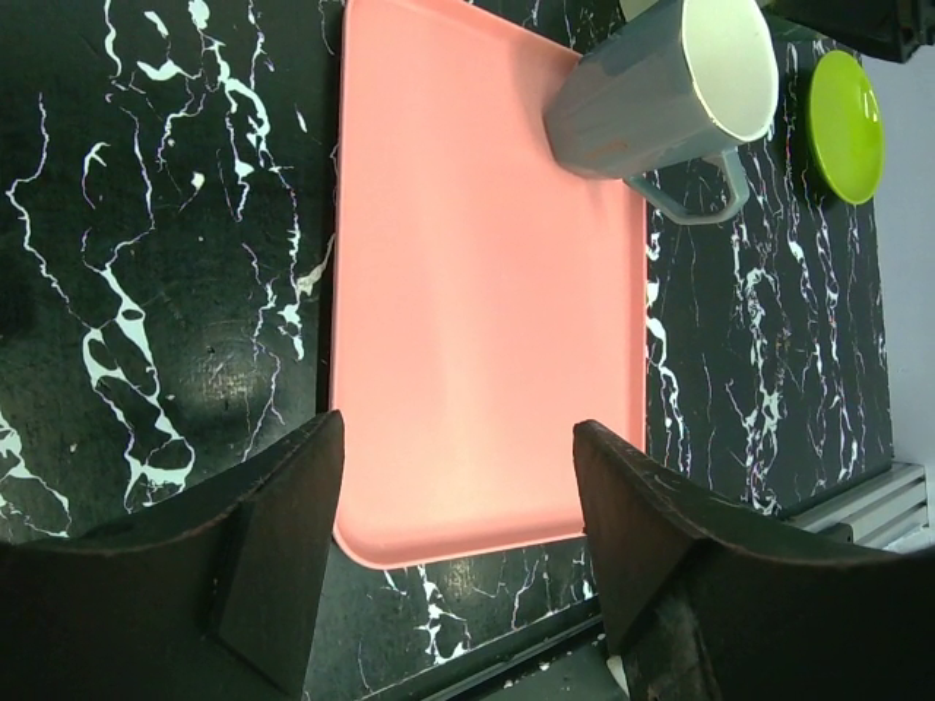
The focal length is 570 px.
Operator: Which way, left or right, is the correct direction to pan the camera to centre the handle?
Robot: right
Operator: If this photo were mirrored horizontally, on which side of the gripper would the mug appear, right or left?
Robot: left
Operator: If each half of the frame held a separate inventory, which half's inventory, right or left, would be missing the handle?
Robot: left
Operator: For someone behind the camera facing the same way, is the mug on their left-hand side?
Robot: no
